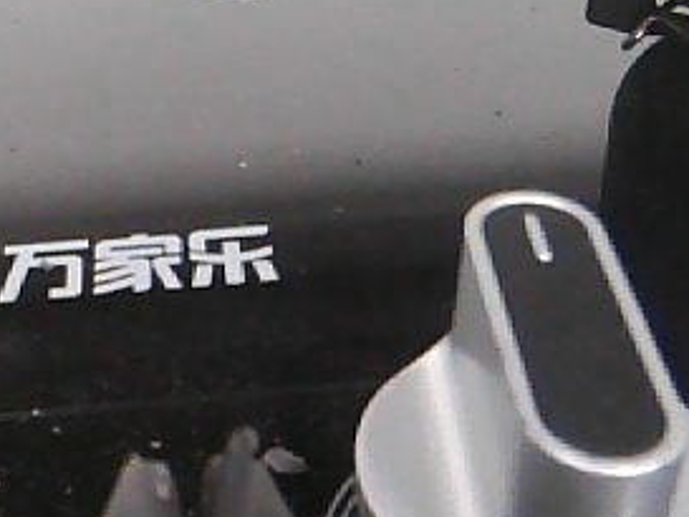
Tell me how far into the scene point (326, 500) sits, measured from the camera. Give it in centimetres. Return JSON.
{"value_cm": 16.7}

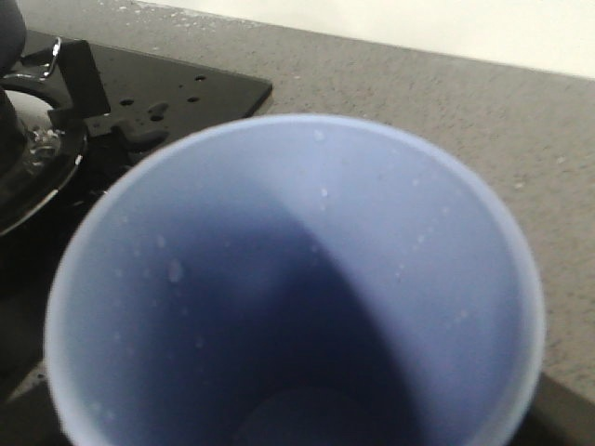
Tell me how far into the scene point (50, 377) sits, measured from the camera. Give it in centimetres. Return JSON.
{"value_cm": 6.6}

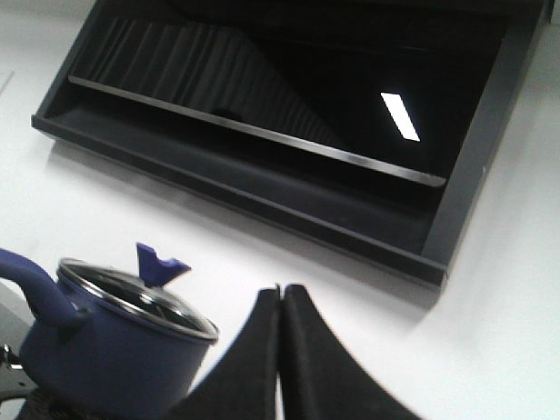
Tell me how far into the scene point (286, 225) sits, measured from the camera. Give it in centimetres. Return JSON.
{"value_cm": 67.4}

